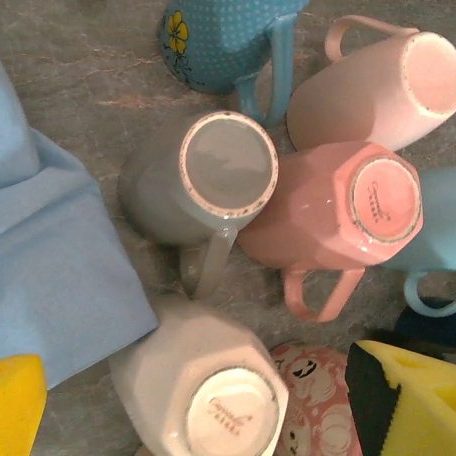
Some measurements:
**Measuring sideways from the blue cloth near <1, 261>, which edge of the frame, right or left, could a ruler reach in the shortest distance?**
left

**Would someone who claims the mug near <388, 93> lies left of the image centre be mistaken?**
yes

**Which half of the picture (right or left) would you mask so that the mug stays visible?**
left

